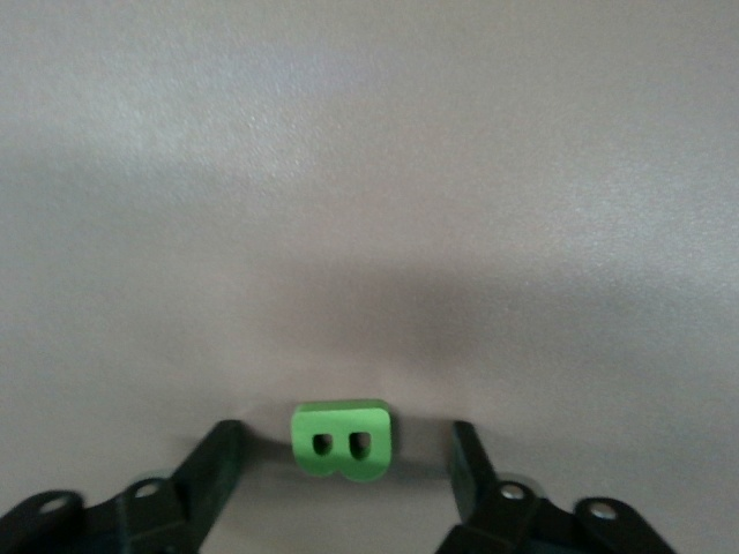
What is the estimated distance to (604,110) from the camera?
13.3cm

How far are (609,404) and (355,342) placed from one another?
87 millimetres

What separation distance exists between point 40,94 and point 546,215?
0.16m

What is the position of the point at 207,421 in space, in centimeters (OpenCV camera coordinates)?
(-5.5, 4.6, 14.8)

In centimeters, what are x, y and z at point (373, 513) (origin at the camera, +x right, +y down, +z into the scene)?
(0.0, 7.9, 15.3)

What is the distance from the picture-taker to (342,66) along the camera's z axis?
13.2cm

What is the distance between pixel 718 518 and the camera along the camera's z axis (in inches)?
6.04

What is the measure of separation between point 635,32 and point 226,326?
15.2 cm

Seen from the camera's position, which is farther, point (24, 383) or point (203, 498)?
point (24, 383)

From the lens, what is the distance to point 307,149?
135mm

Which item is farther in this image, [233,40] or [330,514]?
[330,514]

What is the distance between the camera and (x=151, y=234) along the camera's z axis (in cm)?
13.9

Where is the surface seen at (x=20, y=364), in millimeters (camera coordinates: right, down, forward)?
(-115, 27, 144)

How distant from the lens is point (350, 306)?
0.14 meters

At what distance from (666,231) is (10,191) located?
0.668 feet

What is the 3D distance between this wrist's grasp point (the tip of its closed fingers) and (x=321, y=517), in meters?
0.02

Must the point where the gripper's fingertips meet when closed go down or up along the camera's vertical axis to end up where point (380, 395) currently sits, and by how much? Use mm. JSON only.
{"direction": "up", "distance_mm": 25}

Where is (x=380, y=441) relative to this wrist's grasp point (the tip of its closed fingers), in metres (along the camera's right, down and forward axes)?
(0.013, -0.013, -0.025)

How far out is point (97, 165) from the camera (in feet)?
0.44

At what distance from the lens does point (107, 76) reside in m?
0.13

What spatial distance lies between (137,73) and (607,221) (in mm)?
149

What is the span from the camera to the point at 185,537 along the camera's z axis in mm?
86

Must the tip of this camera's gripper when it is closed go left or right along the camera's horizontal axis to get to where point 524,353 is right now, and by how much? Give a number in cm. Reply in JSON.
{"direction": "right", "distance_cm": 5.9}

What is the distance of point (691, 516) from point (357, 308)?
13.6 centimetres
